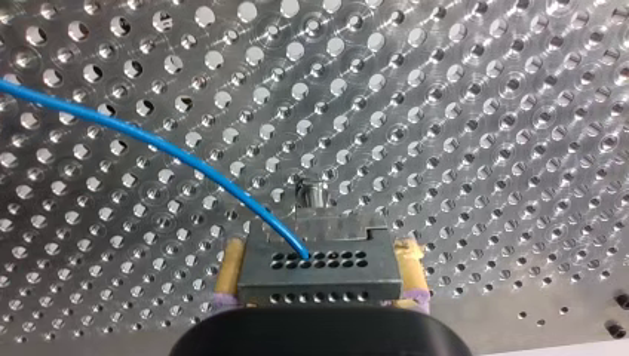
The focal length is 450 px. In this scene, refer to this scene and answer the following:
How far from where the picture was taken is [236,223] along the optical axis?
268mm

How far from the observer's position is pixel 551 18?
21.8cm

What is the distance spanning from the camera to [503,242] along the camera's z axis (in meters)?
0.28

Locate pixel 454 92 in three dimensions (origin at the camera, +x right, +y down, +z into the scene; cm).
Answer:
(7.2, -5.1, 23.5)

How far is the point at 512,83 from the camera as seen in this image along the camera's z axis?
23.5 cm

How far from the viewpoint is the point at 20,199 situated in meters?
0.25

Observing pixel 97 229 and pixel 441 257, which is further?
pixel 441 257

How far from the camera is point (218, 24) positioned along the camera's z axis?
21.2 centimetres

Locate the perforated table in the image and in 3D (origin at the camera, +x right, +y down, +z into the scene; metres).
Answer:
(481,111), at (0.089, -0.042, 0.240)

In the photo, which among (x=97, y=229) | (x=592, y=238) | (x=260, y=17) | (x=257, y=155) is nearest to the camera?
(x=260, y=17)

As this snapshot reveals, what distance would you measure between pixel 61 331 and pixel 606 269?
0.37 meters

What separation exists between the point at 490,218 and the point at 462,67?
9.8 centimetres

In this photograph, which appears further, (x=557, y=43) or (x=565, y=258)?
(x=565, y=258)

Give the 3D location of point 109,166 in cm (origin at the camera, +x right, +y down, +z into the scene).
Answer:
(-11.5, -1.3, 24.8)

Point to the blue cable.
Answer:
(149, 140)

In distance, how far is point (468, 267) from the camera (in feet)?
0.96

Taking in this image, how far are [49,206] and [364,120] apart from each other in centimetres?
18.6

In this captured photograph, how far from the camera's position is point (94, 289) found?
0.29 meters

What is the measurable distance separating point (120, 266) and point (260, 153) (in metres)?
0.12

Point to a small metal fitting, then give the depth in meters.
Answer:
[312, 196], 0.248 meters
